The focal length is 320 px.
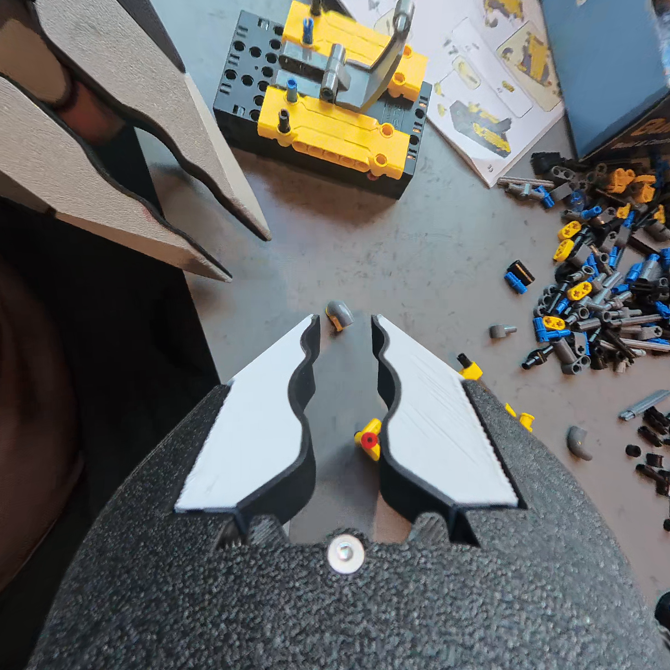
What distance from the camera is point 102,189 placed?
0.408 feet

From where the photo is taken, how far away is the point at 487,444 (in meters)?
0.07

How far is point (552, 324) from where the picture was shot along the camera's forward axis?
19.5 cm

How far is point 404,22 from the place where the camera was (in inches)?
5.11

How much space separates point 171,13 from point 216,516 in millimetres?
260

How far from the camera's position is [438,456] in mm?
71

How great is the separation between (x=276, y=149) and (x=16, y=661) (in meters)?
0.37

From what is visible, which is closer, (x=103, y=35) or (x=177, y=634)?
(x=177, y=634)

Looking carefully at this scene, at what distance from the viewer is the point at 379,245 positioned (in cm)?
19.1

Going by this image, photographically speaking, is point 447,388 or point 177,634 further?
point 447,388

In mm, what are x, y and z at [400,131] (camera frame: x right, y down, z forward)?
(36, -108, 175)

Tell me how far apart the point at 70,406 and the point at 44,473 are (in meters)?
0.04

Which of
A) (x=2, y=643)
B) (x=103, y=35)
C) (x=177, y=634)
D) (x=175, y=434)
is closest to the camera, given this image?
(x=177, y=634)

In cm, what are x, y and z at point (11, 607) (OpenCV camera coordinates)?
(-21.2, 18.0, 20.8)

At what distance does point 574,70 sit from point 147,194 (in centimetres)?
27.8

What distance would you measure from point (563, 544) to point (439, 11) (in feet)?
0.95

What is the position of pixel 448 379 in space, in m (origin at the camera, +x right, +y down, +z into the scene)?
(0.035, 0.014, 0.095)

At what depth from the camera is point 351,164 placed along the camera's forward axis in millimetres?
165

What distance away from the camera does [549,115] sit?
0.718 ft

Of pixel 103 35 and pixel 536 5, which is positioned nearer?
pixel 103 35

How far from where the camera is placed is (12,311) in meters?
0.21

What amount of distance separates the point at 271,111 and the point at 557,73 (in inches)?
8.31

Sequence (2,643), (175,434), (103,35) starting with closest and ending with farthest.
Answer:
(175,434), (103,35), (2,643)
